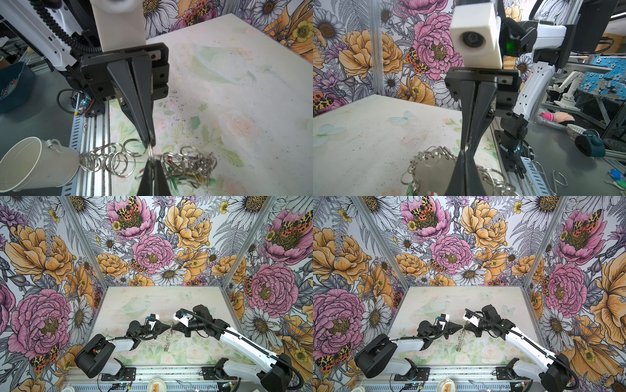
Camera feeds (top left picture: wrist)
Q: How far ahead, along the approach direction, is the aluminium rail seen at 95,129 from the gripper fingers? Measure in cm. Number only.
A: 23.6
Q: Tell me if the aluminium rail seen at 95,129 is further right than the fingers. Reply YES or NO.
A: NO
